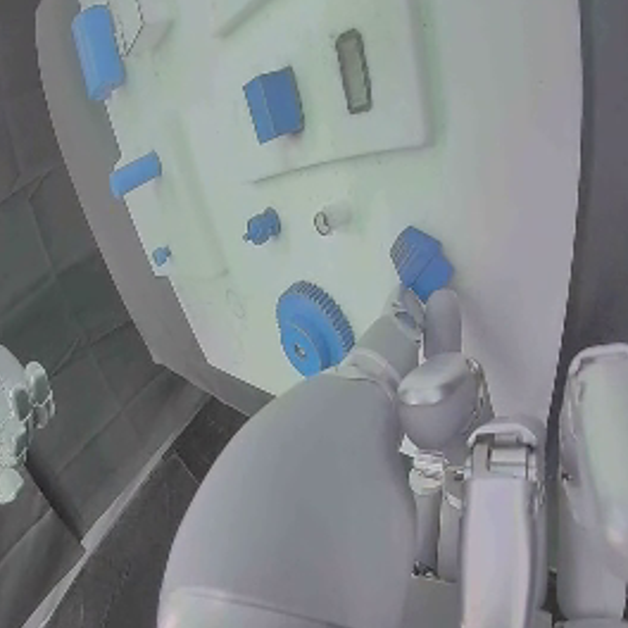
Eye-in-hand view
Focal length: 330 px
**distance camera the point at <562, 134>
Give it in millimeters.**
79 mm

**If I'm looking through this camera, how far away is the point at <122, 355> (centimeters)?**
107.8 cm

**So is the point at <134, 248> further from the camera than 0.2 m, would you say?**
yes

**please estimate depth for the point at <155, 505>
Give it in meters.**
1.063 m

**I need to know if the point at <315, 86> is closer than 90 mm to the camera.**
no

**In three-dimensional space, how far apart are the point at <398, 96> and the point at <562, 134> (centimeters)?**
5.7 cm

